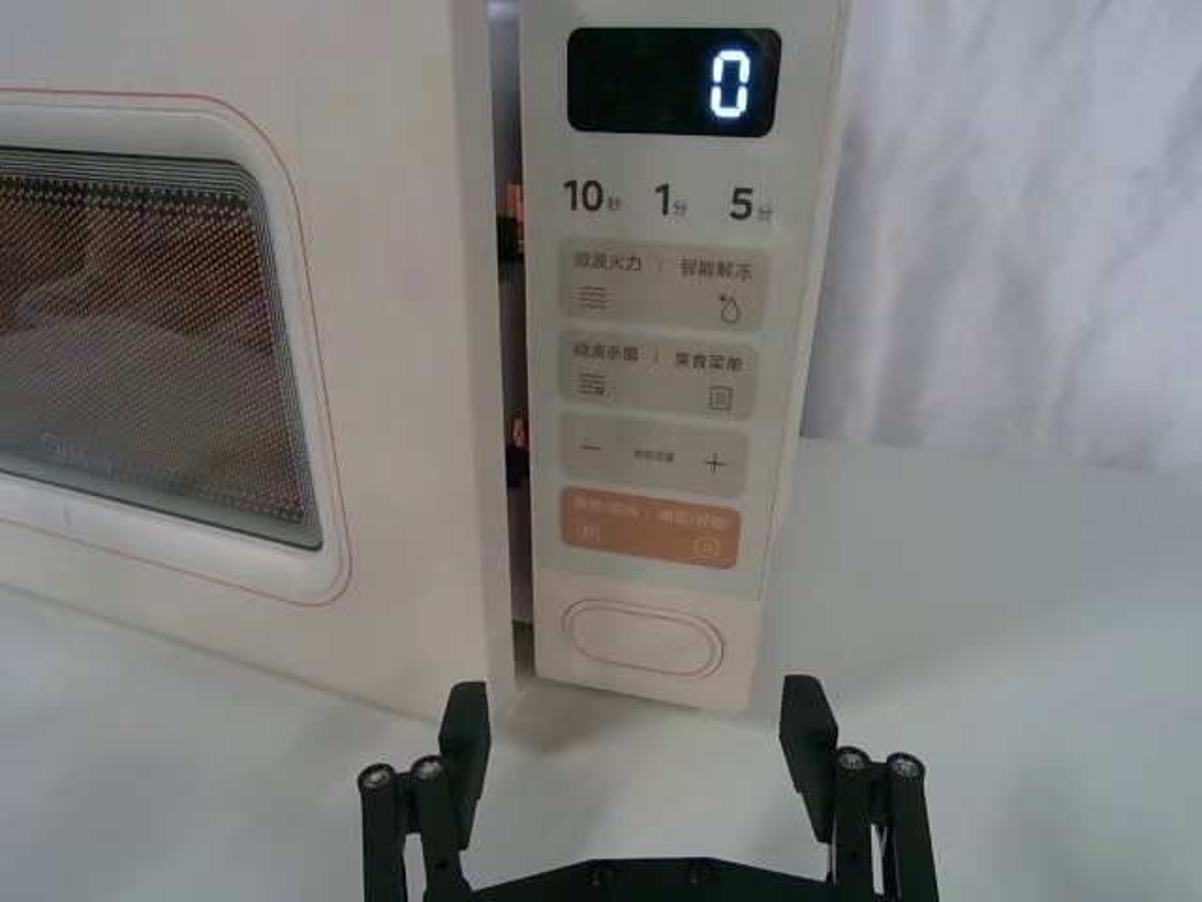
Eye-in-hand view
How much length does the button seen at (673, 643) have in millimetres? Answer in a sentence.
The maximum extent of the button seen at (673, 643) is roughly 56 millimeters.
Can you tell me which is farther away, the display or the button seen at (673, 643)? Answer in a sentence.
Of the pair the display and the button seen at (673, 643), the one farther out is the button.
